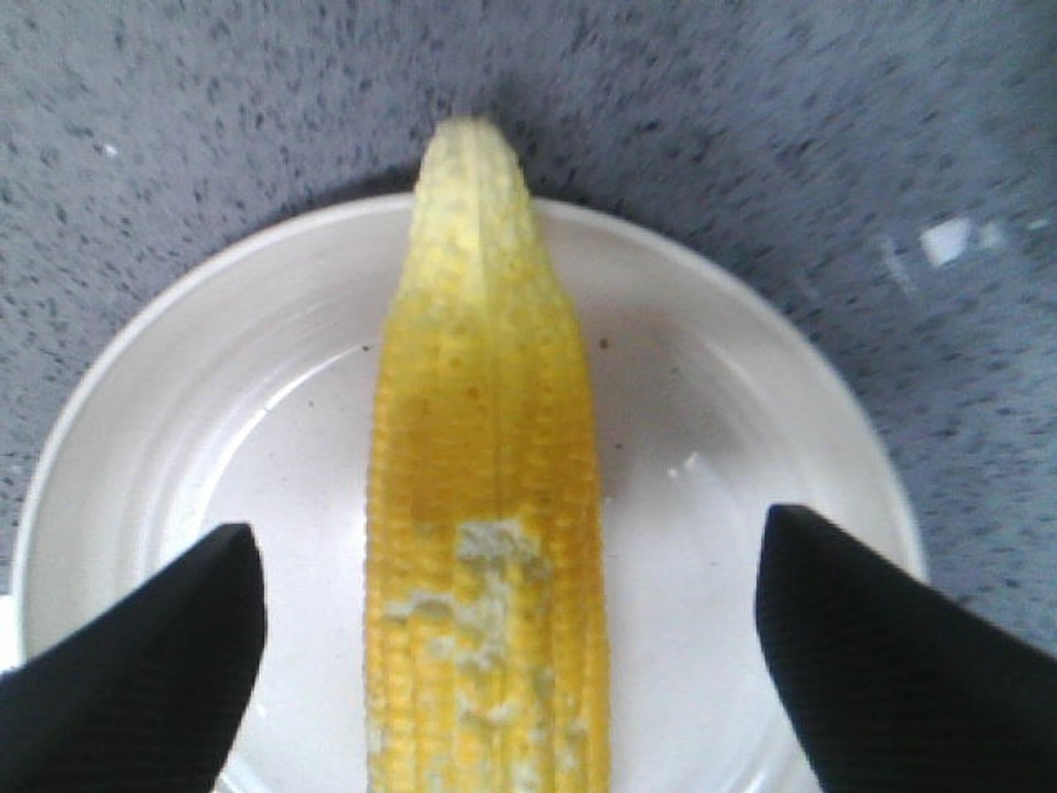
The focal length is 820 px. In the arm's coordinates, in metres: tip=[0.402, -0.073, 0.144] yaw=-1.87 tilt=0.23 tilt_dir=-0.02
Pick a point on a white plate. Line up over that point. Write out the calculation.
White plate: pixel (222, 412)
Where the gripper would land: (517, 508)
Error right in the image ≈ -0.069 m
Error up in the image ≈ 0.006 m
Image right, in the arm's axes = (cos(yaw), sin(yaw)) = (cos(-1.87), sin(-1.87)) = (-0.295, -0.956)
Image up, in the arm's axes = (-sin(yaw), cos(yaw)) = (0.956, -0.295)
Move = error right × image right + error up × image up = -0.069 × (-0.295, -0.956) + 0.006 × (0.956, -0.295) = (0.026, 0.064) m
Target = tip + move = (0.402, -0.073) + (0.026, 0.064) = (0.428, -0.009) m
Distance to move = √(0.026² + 0.064²) = 0.069 m
Already lined up (within 0.02 m)? 0.069 ≥ 0.02, so no
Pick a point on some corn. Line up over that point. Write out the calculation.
Corn: pixel (486, 607)
Where the gripper would land: (517, 508)
Error right in the image ≈ -0.005 m
Error up in the image ≈ -0.019 m
Image right, in the arm's axes = (cos(yaw), sin(yaw)) = (cos(-1.87), sin(-1.87)) = (-0.295, -0.956)
Image up, in the arm's axes = (-sin(yaw), cos(yaw)) = (0.956, -0.295)
Move = error right × image right + error up × image up = -0.005 × (-0.295, -0.956) + (-0.019) × (0.956, -0.295) = (-0.017, 0.010) m
Target = tip + move = (0.402, -0.073) + (-0.017, 0.010) = (0.385, -0.063) m
Distance to move = √((-0.017)² + 0.010²) = 0.01972 m
Already lined up (within 0.02 m)? 0.01972 < 0.02, so yes
